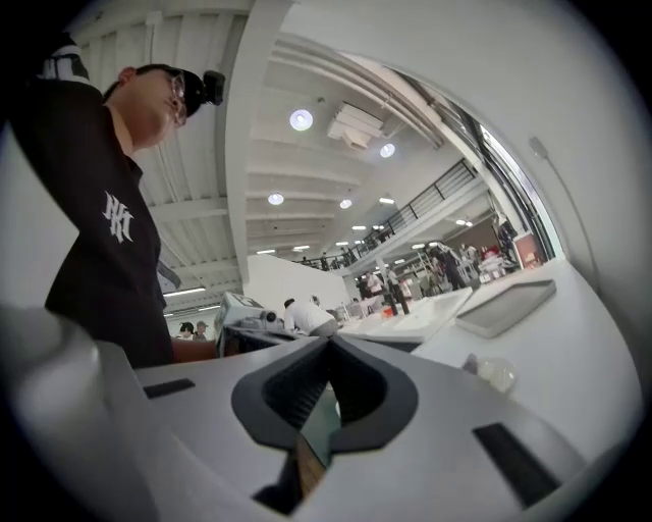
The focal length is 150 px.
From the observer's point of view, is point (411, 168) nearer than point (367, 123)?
No

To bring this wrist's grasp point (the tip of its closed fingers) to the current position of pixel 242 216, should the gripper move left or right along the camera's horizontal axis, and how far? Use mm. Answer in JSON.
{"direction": "left", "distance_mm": 1198}

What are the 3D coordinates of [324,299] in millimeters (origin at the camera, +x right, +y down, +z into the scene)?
(-189, 1386, 5595)

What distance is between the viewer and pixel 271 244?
21.956ft

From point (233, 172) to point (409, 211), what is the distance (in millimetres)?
5986

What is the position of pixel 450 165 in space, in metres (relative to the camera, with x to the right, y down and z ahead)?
(4.178, -3.319, 3.969)

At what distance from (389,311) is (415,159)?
607.3cm

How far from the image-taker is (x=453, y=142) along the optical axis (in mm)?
3170

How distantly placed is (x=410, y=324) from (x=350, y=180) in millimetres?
5962

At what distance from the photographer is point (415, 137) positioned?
4102 millimetres

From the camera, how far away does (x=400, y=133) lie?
3947 mm

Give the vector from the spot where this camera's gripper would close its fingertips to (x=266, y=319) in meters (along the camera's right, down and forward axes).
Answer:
(-0.097, 0.042, 0.128)

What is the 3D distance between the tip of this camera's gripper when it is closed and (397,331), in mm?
801

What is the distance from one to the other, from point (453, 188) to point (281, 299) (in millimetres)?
6916

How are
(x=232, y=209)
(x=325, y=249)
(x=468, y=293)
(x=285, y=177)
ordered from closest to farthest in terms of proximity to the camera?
(x=468, y=293)
(x=232, y=209)
(x=285, y=177)
(x=325, y=249)

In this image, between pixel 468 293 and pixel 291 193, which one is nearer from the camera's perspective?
pixel 468 293

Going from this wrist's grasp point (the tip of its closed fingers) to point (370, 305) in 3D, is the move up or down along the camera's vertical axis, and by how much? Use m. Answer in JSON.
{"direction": "down", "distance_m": 1.053}

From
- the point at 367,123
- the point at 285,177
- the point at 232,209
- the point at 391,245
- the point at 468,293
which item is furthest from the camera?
the point at 391,245

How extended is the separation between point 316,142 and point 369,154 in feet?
6.46

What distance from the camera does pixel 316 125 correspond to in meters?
3.41

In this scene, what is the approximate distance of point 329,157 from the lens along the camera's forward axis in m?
4.46

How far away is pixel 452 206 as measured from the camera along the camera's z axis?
14.010 feet

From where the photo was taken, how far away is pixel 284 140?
11.510 ft

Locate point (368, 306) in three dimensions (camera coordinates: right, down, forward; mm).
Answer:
(986, 1136, 3778)

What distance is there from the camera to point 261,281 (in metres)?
4.59

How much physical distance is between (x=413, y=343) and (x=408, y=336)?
37 millimetres
